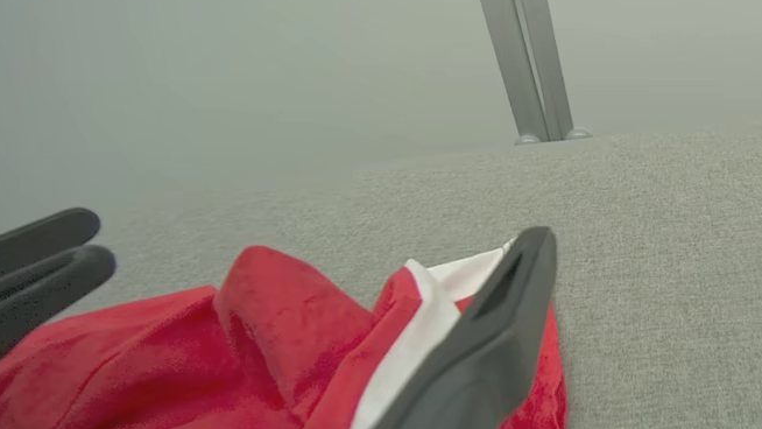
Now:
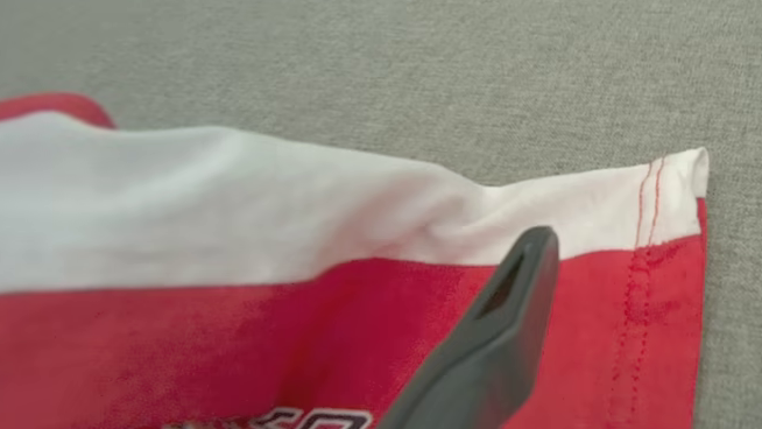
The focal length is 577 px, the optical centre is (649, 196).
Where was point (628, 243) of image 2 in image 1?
hidden
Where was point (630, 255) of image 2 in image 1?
hidden
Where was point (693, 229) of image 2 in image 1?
hidden
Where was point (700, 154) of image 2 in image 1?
hidden
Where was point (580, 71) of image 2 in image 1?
[470, 222]
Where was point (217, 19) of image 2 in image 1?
[207, 235]
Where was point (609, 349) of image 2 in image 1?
hidden
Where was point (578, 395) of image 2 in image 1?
hidden
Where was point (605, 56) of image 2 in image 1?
[483, 212]
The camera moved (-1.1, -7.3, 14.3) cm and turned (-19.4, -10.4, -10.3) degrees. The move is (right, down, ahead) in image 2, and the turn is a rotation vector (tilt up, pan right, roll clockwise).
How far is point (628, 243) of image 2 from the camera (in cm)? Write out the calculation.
Same point in image 1: hidden, so can't triangulate
Estimated depth: about 14.5 cm
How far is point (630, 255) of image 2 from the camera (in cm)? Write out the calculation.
Same point in image 1: hidden, so can't triangulate
Estimated depth: about 14.3 cm
